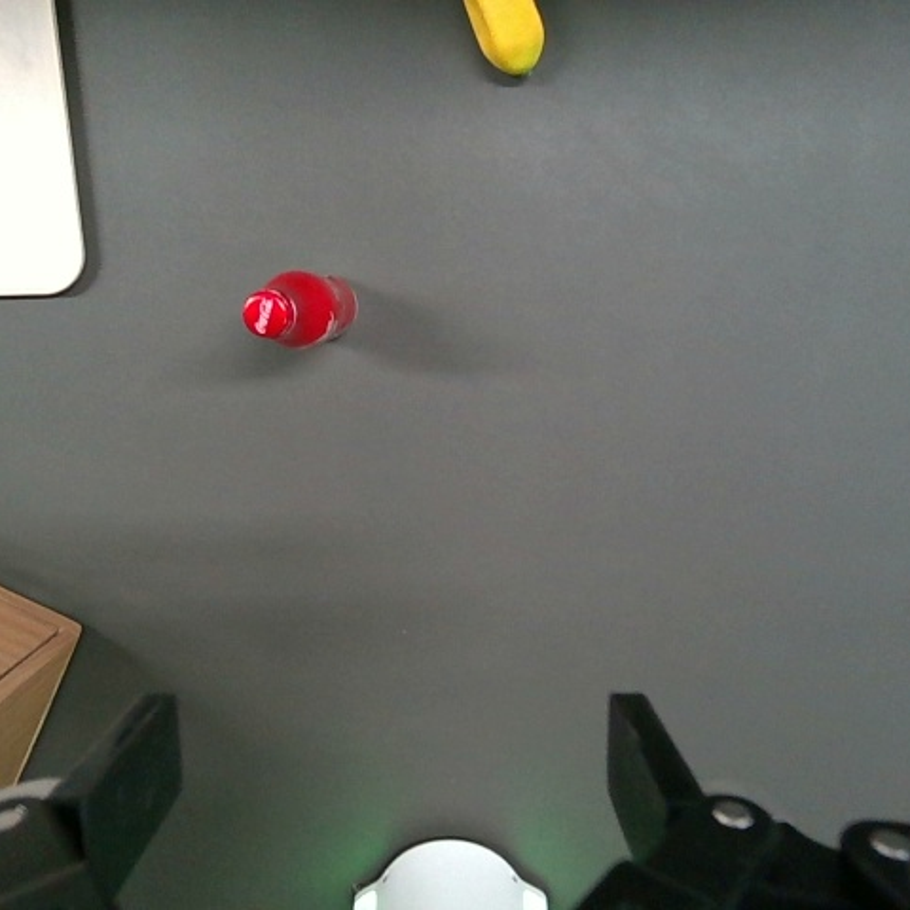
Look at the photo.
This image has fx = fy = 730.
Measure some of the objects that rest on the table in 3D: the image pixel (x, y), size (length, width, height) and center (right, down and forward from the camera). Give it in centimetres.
red bottle: [298, 309], [4.8, 4.8, 18.0], [-10.0, -10.4, 51.5] cm

